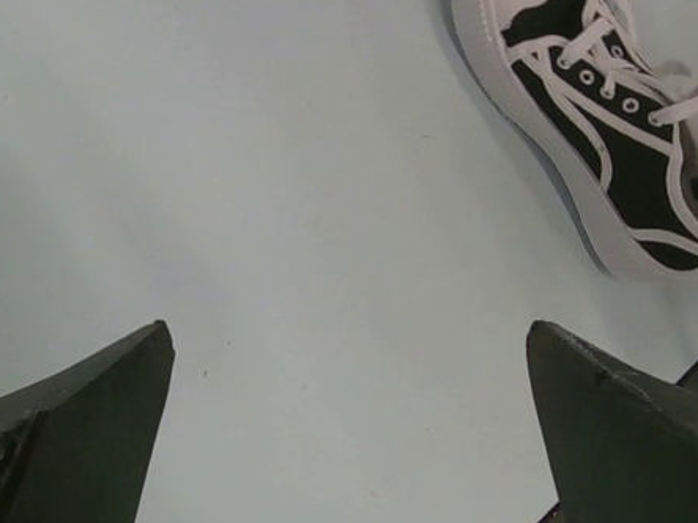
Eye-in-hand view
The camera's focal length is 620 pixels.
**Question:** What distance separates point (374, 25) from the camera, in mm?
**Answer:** Its depth is about 365 millimetres.

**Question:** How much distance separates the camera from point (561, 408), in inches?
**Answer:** It's 5.0 inches away.

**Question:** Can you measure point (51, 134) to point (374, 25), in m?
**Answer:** Looks like 0.189 metres.

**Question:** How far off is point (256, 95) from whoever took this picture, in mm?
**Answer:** 339 millimetres or so.

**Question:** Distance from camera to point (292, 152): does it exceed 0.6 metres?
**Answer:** No

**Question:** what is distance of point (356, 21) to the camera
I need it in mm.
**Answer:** 361 millimetres.

